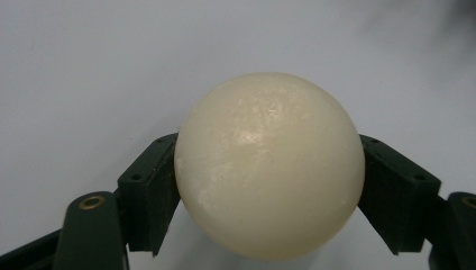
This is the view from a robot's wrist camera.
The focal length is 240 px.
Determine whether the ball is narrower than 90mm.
yep
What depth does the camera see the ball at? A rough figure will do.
approx. 67mm
